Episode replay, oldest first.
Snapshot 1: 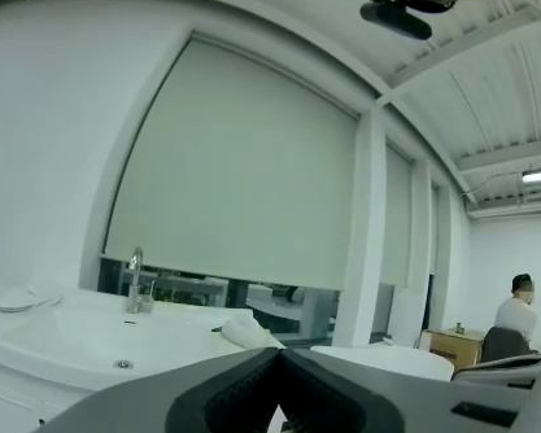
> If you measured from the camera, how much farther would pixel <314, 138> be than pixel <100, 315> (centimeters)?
62.6 cm behind.
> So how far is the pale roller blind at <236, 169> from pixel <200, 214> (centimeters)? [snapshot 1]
Around 28.8 cm, point to point.
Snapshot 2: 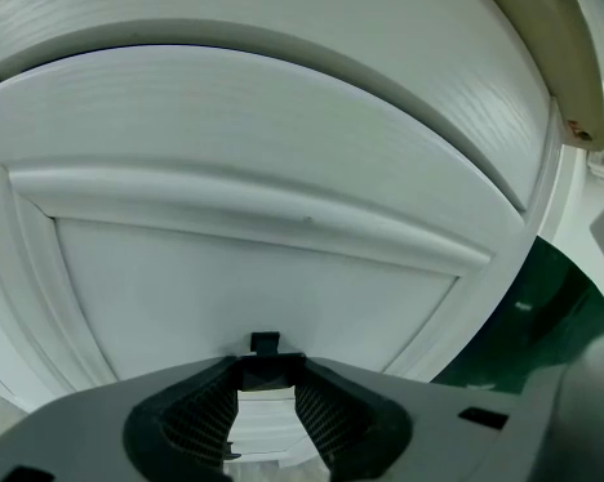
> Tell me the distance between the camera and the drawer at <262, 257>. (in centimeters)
8.7 cm, roughly.
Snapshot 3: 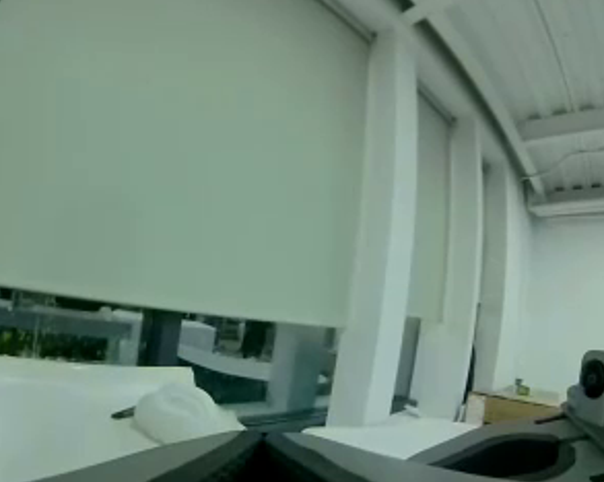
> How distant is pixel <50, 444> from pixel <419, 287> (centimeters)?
About 196.0 cm.
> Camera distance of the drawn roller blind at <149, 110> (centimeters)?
I'd say 84.3 cm.
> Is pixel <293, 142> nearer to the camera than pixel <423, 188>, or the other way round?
Looks like pixel <293, 142>.
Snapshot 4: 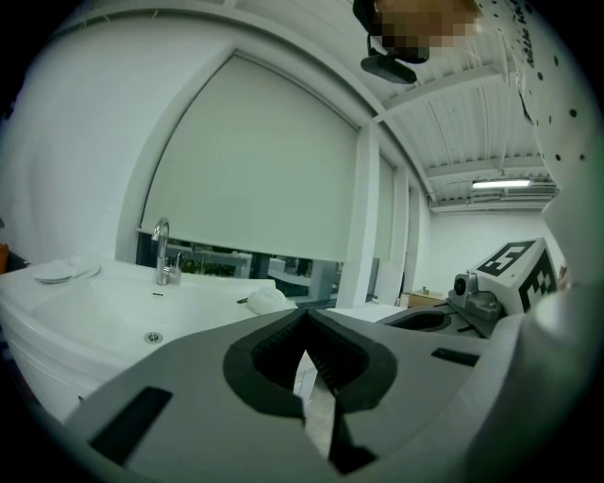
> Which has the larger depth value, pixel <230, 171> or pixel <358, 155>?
Pixel <358, 155> sits farther back.
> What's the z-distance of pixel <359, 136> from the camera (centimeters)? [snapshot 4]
145.0 cm from the camera.
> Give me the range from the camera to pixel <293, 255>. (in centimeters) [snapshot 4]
Close to 103.9 cm.
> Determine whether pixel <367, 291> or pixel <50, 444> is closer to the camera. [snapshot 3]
Pixel <50, 444>, it seems.
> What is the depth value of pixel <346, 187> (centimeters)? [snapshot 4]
Pixel <346, 187> sits about 134.2 cm away.
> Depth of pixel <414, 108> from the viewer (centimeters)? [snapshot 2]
Roughly 7.1 cm.
